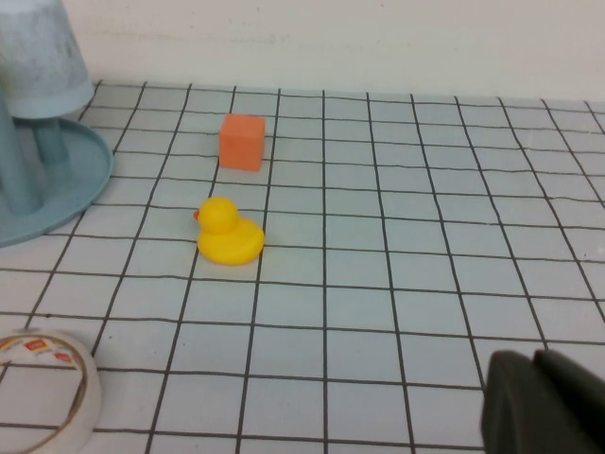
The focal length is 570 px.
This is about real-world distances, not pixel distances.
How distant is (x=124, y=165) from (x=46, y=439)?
0.257 m

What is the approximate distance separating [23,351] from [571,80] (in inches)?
21.15

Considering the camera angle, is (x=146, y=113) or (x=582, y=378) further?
(x=146, y=113)

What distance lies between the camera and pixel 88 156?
48.6 cm

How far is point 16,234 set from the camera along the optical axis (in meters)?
0.412

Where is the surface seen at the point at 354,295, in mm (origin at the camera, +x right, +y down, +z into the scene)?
(40, 42, 387)

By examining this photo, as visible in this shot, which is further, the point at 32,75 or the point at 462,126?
the point at 462,126

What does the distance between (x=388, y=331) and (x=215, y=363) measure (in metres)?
0.111

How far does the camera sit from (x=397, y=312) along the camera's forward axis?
0.378m

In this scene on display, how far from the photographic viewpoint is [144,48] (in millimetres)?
556

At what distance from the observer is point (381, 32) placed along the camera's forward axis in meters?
0.537

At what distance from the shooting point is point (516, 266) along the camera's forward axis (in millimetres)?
417

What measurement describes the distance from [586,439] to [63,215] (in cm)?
40.5

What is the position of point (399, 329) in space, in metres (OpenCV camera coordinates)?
(0.067, 0.062, 0.368)

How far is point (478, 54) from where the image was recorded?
1.807 ft

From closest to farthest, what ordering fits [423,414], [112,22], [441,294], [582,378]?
[582,378] < [423,414] < [441,294] < [112,22]

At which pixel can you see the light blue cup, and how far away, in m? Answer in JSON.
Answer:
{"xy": [38, 56], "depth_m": 0.412}

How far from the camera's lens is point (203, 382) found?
33.0cm
